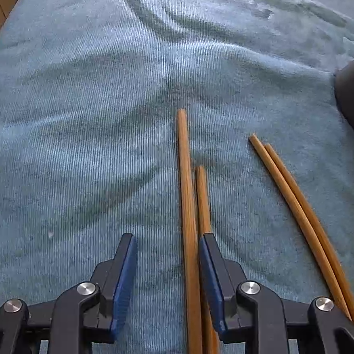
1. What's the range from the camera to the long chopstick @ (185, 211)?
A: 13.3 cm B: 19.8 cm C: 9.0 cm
A: 13.3 cm
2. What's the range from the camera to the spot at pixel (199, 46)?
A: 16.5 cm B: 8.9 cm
A: 16.5 cm
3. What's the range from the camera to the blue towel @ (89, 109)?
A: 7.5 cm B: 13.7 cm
B: 13.7 cm
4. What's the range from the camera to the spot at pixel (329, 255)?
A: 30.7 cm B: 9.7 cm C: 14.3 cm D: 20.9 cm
C: 14.3 cm
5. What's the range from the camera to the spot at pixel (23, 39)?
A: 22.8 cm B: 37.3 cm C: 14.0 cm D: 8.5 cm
C: 14.0 cm
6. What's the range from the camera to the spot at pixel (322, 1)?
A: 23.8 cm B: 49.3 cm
A: 23.8 cm
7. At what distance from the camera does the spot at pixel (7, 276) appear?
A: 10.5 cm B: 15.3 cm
A: 10.5 cm
